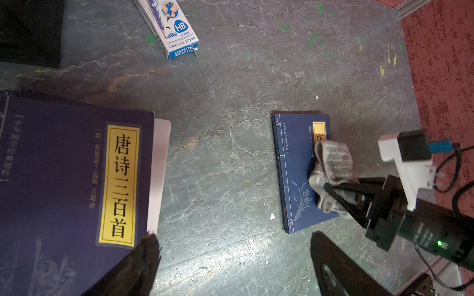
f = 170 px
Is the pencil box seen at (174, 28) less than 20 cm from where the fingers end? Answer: No.
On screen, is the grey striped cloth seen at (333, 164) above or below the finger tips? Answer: Above.
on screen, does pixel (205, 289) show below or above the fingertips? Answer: Below.
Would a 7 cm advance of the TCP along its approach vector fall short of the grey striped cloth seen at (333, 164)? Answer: Yes.
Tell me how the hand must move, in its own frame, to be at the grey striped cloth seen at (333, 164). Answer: Right by 6.7 in / down by 2.6 in / forward by 7.2 in.
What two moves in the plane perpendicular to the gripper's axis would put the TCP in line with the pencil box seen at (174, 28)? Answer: Left by 3.2 in / up by 4.7 in.
